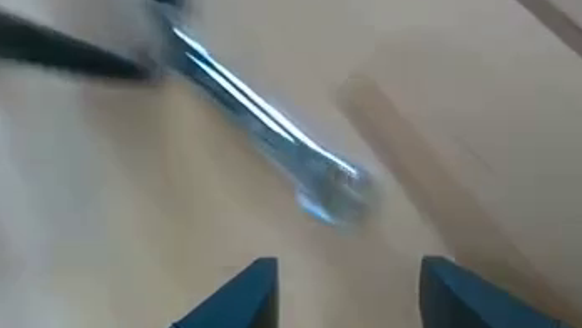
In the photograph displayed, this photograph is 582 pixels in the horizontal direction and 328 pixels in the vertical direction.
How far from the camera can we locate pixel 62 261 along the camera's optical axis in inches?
8.71

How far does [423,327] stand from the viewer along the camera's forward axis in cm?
10.1

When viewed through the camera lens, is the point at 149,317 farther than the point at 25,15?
No

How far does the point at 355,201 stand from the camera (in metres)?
0.126

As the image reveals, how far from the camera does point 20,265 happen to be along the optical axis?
0.249 meters

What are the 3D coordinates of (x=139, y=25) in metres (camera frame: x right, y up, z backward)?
(-0.053, 0.049, -0.199)

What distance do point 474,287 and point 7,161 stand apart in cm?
24.7

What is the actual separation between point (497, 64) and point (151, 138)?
118 mm

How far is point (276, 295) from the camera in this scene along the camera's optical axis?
0.309 feet

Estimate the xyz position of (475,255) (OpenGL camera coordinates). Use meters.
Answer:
(0.036, -0.018, -0.105)

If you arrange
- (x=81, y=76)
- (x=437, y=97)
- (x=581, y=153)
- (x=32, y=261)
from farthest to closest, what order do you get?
(x=32, y=261) → (x=81, y=76) → (x=437, y=97) → (x=581, y=153)

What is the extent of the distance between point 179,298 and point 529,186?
111 mm

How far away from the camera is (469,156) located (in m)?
0.108

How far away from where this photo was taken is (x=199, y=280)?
0.162m

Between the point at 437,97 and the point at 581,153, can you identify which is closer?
the point at 581,153

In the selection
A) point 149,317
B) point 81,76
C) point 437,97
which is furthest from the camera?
point 81,76

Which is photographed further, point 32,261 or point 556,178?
point 32,261

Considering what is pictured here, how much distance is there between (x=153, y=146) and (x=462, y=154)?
110 millimetres

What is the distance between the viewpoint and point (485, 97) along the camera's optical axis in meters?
0.106

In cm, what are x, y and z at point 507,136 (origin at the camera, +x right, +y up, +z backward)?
(4.1, 0.5, -10.3)

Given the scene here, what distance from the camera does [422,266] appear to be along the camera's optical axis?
0.102 metres

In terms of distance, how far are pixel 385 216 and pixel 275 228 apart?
34 mm
